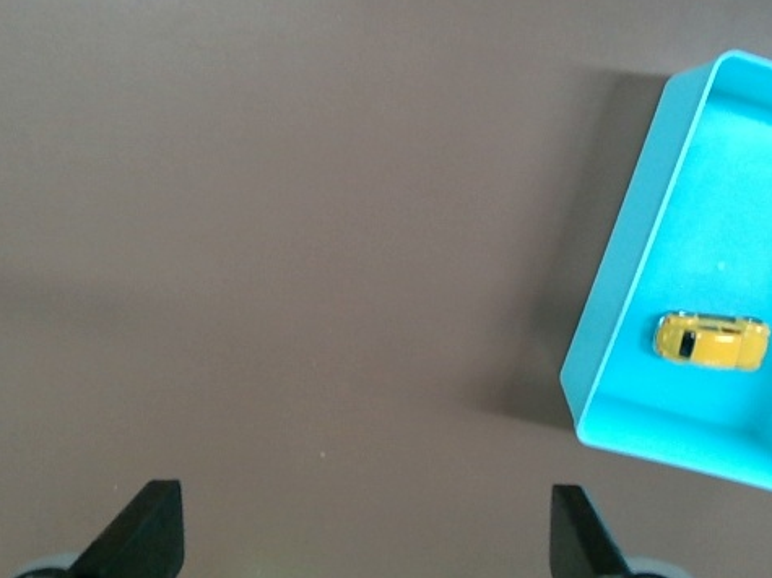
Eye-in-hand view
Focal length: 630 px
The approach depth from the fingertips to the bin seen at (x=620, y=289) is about 32 centimeters.
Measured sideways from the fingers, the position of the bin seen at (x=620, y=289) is 17 centimeters to the right.
